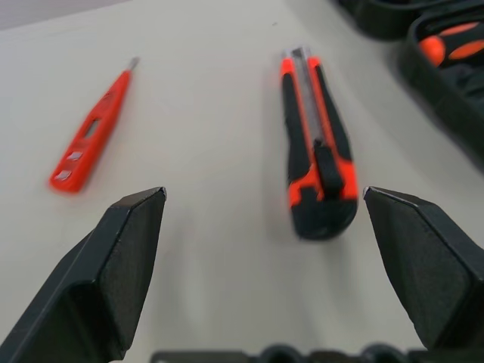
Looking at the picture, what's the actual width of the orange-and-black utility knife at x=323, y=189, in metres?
Around 0.034 metres across.
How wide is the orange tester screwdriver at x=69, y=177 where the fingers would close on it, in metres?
Close to 0.018 metres.
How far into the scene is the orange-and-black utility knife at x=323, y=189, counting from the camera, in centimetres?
15.4 centimetres or so.
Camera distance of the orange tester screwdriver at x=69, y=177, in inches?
About 6.6 inches from the camera.
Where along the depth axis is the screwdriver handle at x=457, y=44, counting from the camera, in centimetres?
It's 20.0 centimetres away.
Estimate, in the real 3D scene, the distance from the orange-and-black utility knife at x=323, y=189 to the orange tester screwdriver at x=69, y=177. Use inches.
Roughly 5.5 inches.
